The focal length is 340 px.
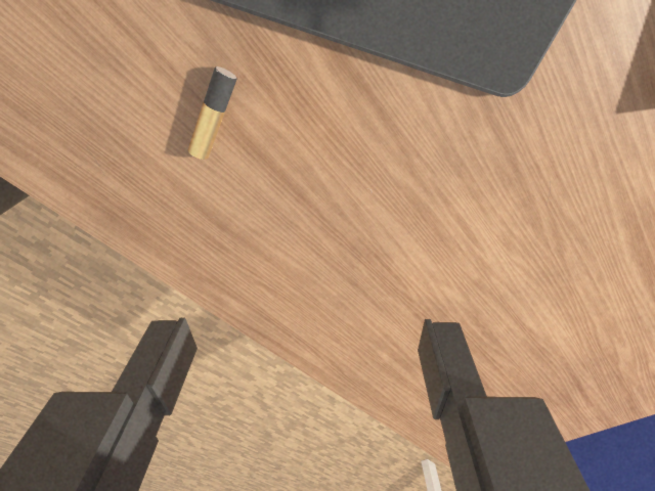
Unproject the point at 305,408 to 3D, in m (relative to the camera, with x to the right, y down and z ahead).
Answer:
(-0.102, 0.754, 1.563)

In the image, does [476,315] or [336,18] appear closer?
[336,18]

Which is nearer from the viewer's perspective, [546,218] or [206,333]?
[546,218]

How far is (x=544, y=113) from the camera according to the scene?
0.566 feet

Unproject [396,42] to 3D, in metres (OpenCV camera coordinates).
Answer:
(0.030, -0.088, 0.146)

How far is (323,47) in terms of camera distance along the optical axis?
6.06 inches

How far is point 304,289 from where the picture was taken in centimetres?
24.2

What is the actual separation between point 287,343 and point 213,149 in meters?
0.165

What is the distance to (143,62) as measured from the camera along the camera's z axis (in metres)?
0.157

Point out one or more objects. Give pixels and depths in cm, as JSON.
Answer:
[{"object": "battery", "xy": [212, 113], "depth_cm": 16.0}]

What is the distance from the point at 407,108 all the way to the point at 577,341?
0.819 ft

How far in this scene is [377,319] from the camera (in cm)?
26.2

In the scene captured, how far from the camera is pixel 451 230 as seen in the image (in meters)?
0.214

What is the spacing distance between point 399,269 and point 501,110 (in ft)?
0.365

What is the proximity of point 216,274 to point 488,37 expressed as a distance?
7.96 inches

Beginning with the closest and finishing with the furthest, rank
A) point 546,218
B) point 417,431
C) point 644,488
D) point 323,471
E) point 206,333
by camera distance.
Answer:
point 546,218, point 417,431, point 644,488, point 206,333, point 323,471

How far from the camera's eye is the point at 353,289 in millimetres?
243

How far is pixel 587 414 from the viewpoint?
1.158 feet
